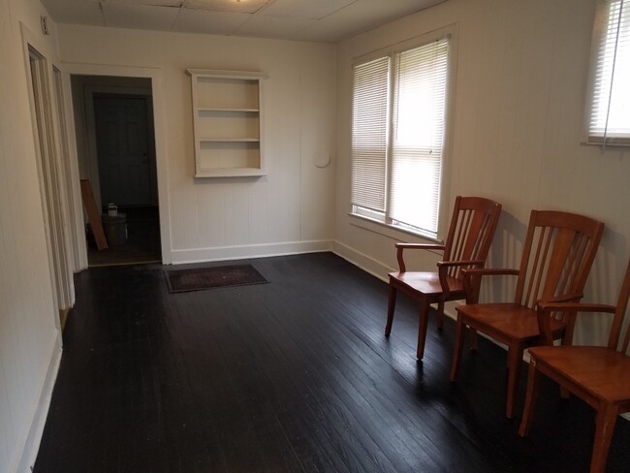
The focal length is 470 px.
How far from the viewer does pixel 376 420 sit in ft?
7.68

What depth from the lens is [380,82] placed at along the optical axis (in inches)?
179

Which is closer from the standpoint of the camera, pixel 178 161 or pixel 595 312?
pixel 595 312

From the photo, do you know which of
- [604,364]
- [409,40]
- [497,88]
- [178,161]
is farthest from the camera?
[178,161]

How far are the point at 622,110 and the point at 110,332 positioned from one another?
3.41 meters

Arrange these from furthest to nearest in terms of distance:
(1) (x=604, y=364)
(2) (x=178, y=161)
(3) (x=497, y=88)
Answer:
1. (2) (x=178, y=161)
2. (3) (x=497, y=88)
3. (1) (x=604, y=364)

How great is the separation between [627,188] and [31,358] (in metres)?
3.01

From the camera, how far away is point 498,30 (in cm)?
312

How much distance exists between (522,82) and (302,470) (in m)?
2.55

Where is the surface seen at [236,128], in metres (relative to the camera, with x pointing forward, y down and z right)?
(5.32, -1.22, -0.88)

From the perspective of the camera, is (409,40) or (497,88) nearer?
(497,88)

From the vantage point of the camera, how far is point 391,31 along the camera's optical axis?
4336 millimetres

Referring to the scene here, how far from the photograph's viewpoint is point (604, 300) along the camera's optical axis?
8.14 ft

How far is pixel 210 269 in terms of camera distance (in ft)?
16.5

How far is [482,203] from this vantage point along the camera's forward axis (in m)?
3.21

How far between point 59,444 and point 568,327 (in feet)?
8.19

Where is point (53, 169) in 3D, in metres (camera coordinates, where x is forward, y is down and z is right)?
(3.77, -0.54, -2.08)

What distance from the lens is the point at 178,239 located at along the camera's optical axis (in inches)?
207

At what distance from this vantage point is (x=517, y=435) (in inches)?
87.4

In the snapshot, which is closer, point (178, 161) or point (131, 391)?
point (131, 391)

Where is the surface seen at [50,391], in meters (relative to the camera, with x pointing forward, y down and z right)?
(2.54, 0.83, -1.42)

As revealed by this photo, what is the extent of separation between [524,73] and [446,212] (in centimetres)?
119

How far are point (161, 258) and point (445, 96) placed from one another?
11.6 ft
